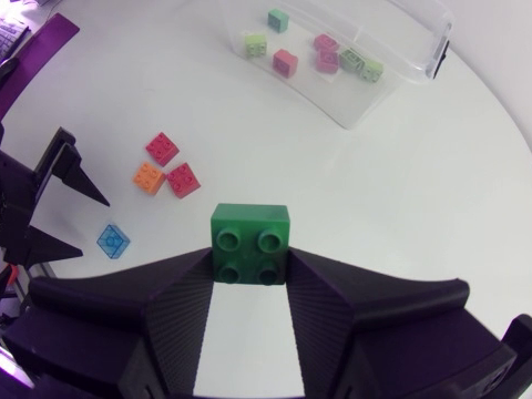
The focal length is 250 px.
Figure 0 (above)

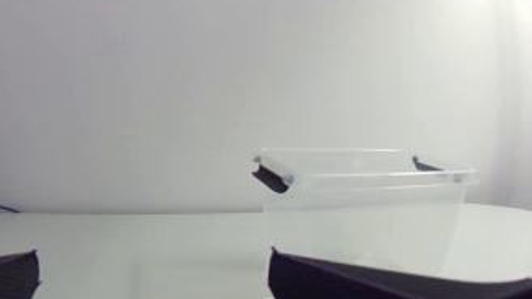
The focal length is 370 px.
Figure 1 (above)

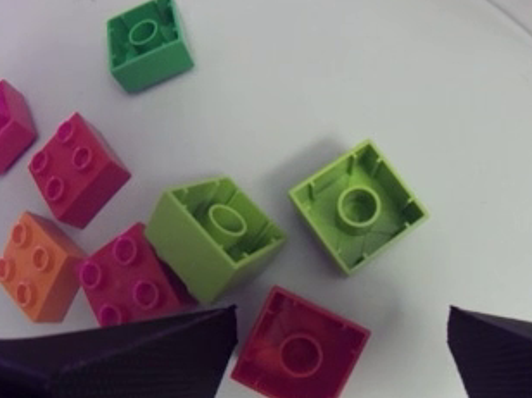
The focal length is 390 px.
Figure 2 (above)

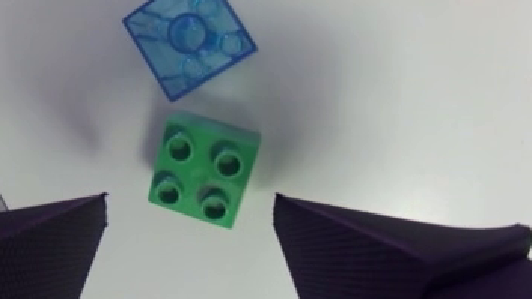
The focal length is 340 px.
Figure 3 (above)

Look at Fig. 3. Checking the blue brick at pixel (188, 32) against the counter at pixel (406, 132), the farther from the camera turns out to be the counter.
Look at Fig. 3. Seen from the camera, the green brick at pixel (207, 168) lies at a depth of 11 cm.
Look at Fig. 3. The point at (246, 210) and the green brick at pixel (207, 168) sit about 3 cm from each other.
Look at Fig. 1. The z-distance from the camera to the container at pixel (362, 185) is 37 cm.
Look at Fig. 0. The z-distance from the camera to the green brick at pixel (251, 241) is 10 cm.
